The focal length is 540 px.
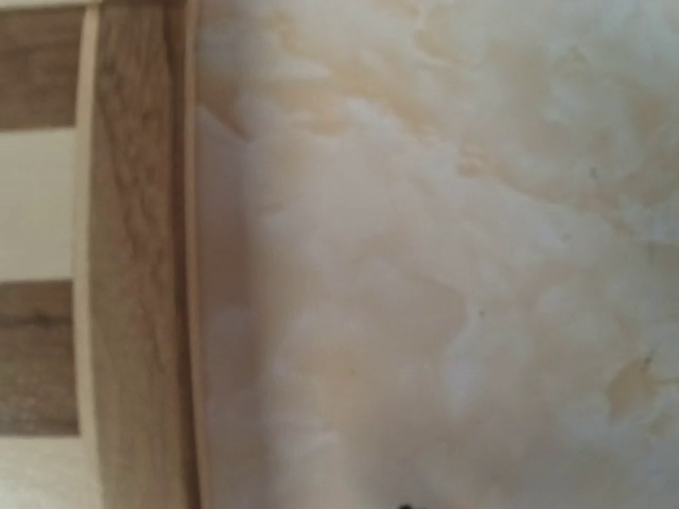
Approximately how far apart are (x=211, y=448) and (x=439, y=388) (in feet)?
0.187

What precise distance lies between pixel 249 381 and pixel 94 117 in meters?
0.067

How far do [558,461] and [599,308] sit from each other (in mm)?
44

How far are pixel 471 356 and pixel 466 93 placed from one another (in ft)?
0.229

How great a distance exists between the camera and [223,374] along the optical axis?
123 mm

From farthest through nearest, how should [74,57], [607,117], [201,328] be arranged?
[607,117]
[201,328]
[74,57]

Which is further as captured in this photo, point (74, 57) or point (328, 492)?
point (328, 492)

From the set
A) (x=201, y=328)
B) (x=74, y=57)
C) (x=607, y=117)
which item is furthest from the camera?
(x=607, y=117)

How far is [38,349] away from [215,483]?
0.053 m

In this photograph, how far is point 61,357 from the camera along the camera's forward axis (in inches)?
3.65

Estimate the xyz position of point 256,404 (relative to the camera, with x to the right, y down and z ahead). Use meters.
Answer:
(-0.018, 0.035, 0.124)

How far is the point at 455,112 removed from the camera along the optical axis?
140 mm

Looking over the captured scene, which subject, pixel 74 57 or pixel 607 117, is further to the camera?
pixel 607 117

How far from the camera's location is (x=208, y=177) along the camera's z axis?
0.128 m

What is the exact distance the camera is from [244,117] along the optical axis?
131mm

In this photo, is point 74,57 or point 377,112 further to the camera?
point 377,112

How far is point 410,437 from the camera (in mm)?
128

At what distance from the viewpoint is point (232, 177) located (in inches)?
5.07

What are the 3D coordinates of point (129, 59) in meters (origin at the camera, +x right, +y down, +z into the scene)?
(-0.041, -0.039, 0.100)

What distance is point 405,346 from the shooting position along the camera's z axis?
131 millimetres

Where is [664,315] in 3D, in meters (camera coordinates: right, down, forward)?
(0.097, 0.018, 0.144)

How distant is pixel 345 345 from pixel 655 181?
4.16 inches

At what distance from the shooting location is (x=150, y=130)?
100mm
